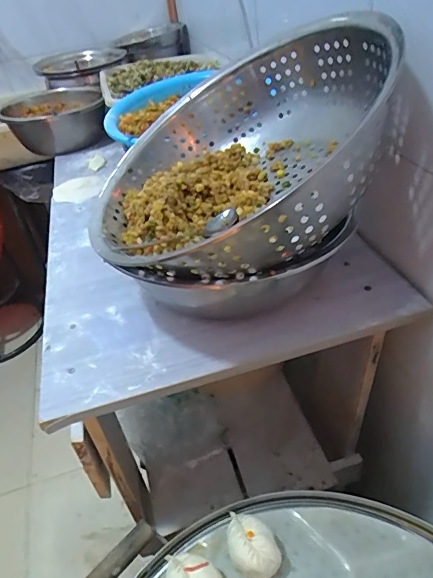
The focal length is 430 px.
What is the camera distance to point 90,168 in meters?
1.006

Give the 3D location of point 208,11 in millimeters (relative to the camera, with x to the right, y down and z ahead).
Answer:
(-23, -755, 1173)

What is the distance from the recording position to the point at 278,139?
25.58 inches

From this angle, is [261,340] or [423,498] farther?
[423,498]

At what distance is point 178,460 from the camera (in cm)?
72.2

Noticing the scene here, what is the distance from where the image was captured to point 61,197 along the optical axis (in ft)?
2.898

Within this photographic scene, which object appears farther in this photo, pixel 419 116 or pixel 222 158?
pixel 222 158

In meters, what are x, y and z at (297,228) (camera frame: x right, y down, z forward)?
(0.073, -0.055, 0.391)

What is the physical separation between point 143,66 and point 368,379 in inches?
39.44

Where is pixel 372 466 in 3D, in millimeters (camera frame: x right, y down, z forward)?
(272, 308, 749)

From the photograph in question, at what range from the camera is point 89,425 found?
21.32 inches

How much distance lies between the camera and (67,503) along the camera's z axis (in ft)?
3.805

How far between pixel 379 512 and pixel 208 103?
2.096 ft

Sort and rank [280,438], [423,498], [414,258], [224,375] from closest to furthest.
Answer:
[224,375] → [414,258] → [423,498] → [280,438]

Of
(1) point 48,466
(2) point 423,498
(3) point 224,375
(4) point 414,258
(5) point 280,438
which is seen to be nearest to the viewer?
(3) point 224,375

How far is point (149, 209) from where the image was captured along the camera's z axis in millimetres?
537

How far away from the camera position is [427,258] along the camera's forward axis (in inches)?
21.59

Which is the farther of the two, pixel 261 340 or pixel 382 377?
pixel 382 377

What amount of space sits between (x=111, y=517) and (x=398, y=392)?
2.714 feet

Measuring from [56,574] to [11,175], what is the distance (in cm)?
112.2

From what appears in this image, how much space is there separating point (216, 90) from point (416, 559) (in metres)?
0.689

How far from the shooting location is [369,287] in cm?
56.3

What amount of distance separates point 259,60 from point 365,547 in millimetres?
681
